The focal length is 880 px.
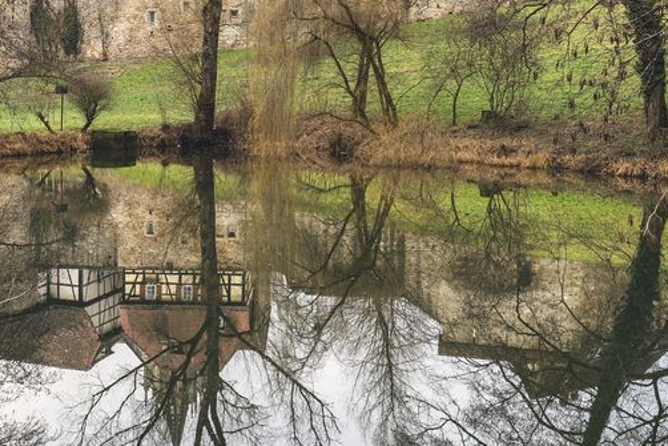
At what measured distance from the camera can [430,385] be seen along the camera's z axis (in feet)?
16.4

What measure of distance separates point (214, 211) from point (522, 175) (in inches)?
282

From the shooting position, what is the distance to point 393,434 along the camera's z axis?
4430mm

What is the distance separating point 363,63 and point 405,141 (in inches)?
117

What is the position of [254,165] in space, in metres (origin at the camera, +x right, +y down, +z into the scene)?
(-1.72, -1.25, 18.91)

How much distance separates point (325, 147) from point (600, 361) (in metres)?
16.0

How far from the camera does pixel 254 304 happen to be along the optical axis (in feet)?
22.4

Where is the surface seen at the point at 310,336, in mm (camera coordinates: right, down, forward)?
(-162, 764, 6076)

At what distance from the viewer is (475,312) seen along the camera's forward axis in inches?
256

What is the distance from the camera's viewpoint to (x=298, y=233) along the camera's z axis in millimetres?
9954

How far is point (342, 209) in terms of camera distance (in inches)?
471

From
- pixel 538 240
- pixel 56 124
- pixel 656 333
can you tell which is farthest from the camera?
pixel 56 124

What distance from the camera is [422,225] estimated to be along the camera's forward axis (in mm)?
10451

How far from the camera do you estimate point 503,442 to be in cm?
423

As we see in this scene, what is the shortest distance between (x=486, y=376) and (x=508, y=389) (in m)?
0.26

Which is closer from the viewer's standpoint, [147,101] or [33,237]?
[33,237]

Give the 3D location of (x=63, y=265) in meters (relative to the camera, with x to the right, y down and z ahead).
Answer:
(-2.43, 0.38, 7.88)

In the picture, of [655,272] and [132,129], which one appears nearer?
[655,272]

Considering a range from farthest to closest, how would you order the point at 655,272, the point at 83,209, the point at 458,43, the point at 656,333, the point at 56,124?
the point at 56,124
the point at 458,43
the point at 83,209
the point at 655,272
the point at 656,333

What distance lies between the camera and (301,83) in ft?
69.7

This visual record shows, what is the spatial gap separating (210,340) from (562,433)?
2.46m

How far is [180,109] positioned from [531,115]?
11.4m

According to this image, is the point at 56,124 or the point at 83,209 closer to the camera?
the point at 83,209
